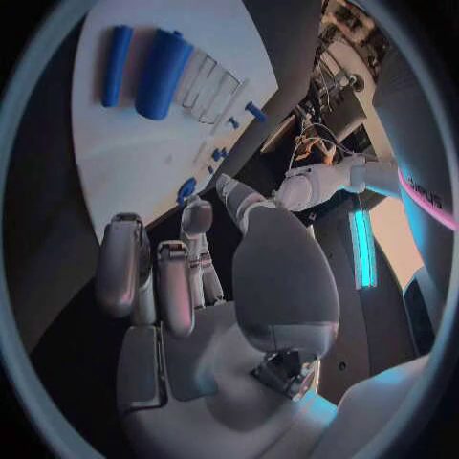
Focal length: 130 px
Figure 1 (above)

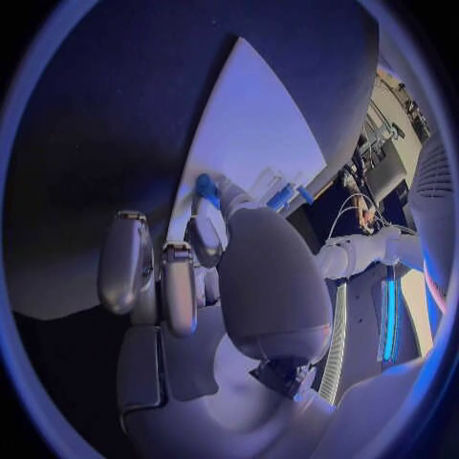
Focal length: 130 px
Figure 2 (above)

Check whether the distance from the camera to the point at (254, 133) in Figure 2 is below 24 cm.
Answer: Yes
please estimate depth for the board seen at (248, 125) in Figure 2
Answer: 9.0 cm
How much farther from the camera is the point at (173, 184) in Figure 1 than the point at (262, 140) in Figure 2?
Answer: 16.0 cm
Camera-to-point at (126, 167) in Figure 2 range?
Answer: 6.9 cm
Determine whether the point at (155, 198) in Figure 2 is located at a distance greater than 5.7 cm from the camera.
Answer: Yes
